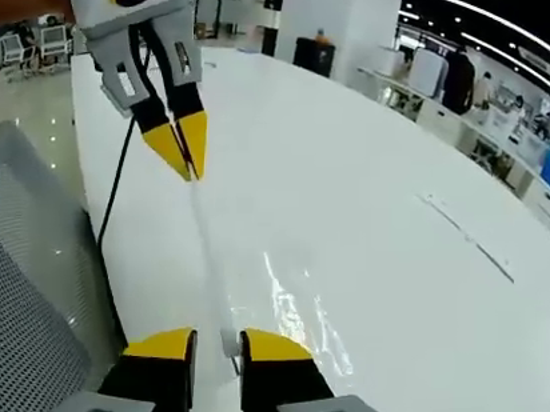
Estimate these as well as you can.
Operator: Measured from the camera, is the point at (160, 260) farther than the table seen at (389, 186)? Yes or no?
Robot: no
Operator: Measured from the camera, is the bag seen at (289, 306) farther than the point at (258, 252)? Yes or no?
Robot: no
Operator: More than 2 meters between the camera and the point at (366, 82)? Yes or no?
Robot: yes
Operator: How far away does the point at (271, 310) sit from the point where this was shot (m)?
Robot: 0.273 meters
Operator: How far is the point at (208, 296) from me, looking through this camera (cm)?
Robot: 26.7 centimeters
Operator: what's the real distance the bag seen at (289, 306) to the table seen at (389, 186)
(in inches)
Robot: 14.8 inches
